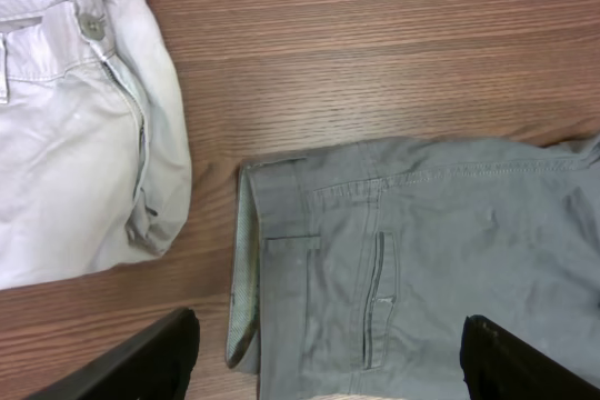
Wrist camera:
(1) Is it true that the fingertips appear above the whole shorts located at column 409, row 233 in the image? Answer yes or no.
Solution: No.
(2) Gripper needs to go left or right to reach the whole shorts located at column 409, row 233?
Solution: Right, as far as I can tell.
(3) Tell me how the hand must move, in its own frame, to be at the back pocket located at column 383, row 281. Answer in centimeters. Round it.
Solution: You'd move 5 centimeters to the right, 16 centimeters down and 22 centimeters forward.
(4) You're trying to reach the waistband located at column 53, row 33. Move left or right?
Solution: Left, no doubt.
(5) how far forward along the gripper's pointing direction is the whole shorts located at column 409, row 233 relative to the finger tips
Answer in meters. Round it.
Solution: Close to 0.25 meters.
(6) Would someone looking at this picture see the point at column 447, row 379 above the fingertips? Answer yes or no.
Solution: No.
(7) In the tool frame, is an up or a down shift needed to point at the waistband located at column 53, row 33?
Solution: For pointing at the waistband located at column 53, row 33, the required vertical shift in the end effector's frame is up.
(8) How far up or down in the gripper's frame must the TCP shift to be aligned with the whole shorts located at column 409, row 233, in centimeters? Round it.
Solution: It's 12 centimeters down.
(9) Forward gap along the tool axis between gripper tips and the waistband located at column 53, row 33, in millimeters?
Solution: I'd say 205 millimeters.
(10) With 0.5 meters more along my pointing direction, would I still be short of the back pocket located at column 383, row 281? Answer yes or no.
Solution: no
